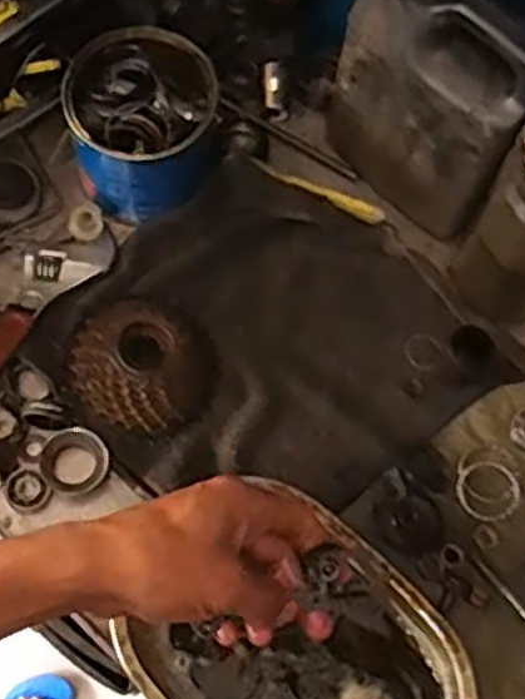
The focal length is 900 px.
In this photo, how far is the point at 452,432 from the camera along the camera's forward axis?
615 mm

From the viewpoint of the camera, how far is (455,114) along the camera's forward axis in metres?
0.55

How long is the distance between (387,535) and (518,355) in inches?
6.17

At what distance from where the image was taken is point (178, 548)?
42.5cm

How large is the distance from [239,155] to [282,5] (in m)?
0.11

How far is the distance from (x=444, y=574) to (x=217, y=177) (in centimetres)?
31.9

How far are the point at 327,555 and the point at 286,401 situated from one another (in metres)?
0.14

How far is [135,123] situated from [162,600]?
0.32m

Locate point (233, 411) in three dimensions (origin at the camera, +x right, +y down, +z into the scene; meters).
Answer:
(-0.020, 0.043, 0.613)

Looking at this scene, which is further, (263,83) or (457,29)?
(263,83)

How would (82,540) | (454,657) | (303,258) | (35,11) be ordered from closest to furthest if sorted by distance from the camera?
(82,540) < (454,657) < (35,11) < (303,258)

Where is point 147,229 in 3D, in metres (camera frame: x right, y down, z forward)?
(-0.084, -0.086, 0.650)

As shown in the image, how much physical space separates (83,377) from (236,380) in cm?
10.4

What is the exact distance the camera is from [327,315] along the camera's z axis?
2.107 feet

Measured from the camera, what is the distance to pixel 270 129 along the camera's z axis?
2.290 ft

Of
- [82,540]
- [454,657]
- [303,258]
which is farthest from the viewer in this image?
[303,258]

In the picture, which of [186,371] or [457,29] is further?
[186,371]

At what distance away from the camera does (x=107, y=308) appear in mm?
627

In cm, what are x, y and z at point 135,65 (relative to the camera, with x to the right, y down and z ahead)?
(-8.5, -19.0, 60.7)

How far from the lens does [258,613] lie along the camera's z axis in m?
0.46

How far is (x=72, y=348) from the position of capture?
60.2 cm

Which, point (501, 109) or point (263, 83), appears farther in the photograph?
point (263, 83)

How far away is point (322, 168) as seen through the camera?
27.74 inches
